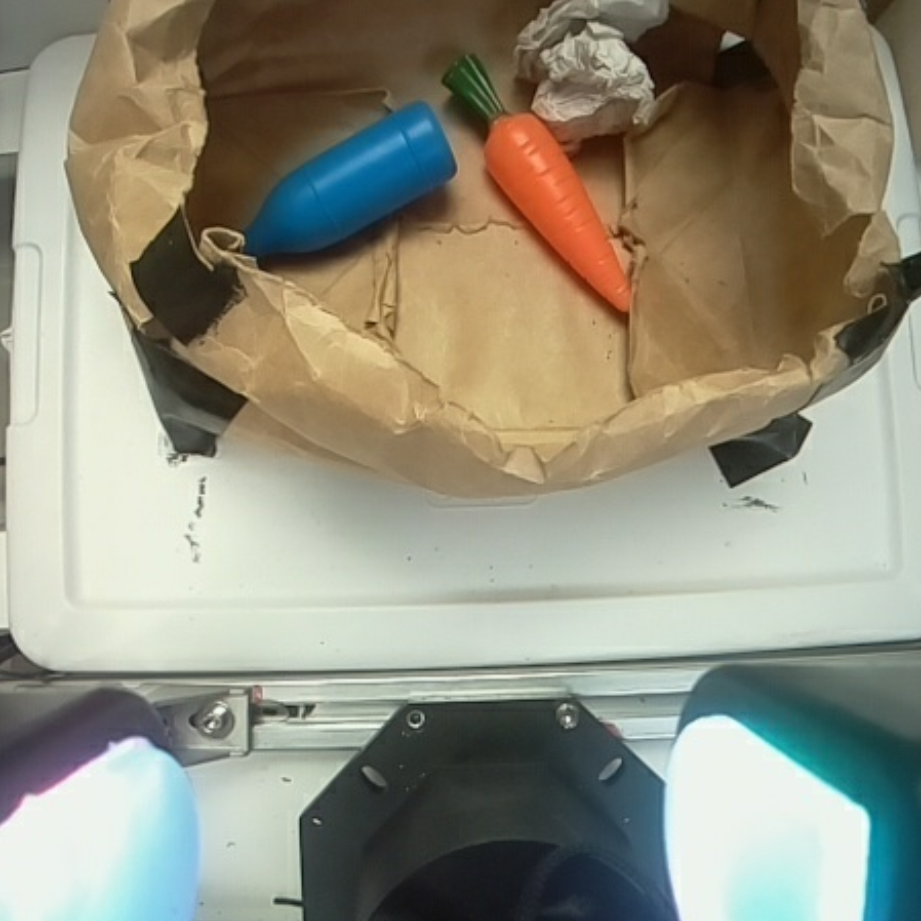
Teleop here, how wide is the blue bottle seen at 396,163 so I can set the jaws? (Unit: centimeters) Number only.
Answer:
3.3
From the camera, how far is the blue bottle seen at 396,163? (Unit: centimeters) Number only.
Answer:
26.4
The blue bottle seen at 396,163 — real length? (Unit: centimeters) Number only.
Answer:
9.1
